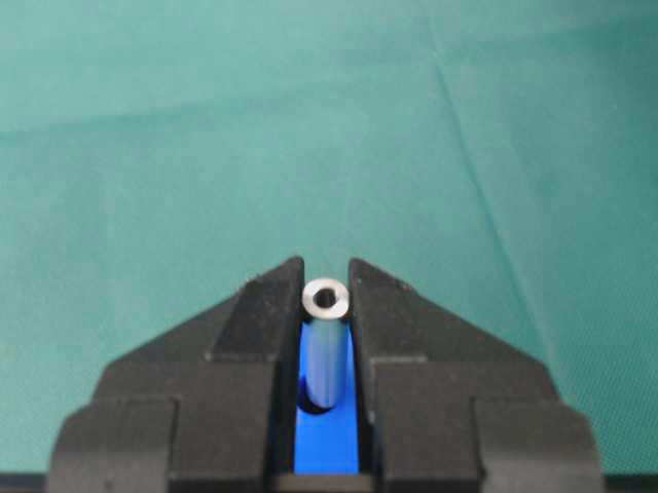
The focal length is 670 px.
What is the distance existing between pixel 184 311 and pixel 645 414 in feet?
0.568

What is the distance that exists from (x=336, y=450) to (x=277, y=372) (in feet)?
0.319

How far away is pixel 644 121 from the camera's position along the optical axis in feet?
0.965

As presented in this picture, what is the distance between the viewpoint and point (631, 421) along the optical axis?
9.18 inches

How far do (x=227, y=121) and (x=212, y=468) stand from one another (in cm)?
24.7

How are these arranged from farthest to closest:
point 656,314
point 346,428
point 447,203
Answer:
point 447,203
point 656,314
point 346,428

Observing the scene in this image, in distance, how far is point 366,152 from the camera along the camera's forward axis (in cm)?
29.5

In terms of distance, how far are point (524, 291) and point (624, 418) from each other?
0.188 feet

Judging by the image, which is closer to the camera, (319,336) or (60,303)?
(319,336)

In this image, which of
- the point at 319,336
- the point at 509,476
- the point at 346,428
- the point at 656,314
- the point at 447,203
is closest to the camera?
the point at 509,476

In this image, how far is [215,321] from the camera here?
110 millimetres

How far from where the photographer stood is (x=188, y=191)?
290 millimetres

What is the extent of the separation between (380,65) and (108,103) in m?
0.130

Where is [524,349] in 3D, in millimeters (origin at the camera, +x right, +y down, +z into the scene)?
(74, 35, 248)

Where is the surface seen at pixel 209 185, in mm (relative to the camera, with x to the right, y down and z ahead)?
(-50, -31, 291)

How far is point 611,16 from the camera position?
0.324 meters

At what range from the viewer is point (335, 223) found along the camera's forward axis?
0.278 metres

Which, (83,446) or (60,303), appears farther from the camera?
(60,303)

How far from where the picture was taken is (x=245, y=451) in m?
0.080

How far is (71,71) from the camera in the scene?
1.071 ft

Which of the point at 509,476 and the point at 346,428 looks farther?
the point at 346,428

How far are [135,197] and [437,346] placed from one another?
21.7 cm

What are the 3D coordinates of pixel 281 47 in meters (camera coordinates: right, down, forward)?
(-0.021, -0.102, 0.327)
